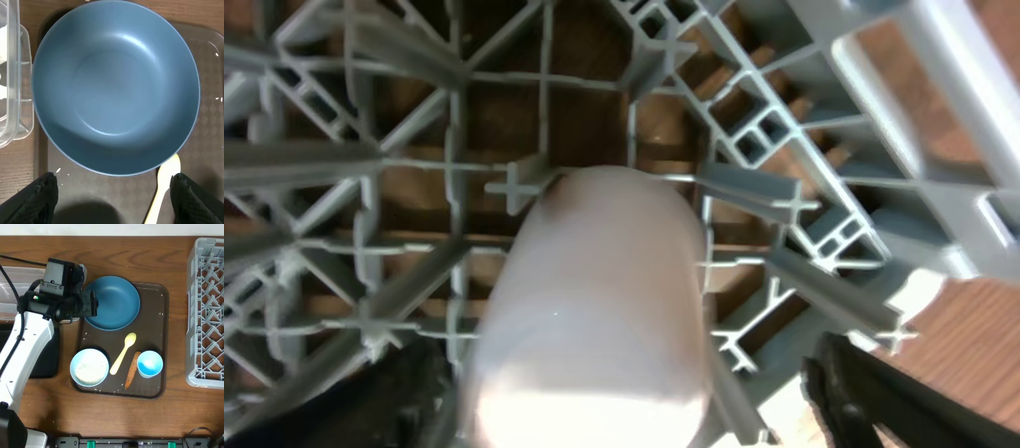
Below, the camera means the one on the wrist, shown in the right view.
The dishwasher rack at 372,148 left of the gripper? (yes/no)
Yes

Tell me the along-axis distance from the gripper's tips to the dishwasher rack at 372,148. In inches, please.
The dishwasher rack at 372,148 is 3.7 inches ahead.

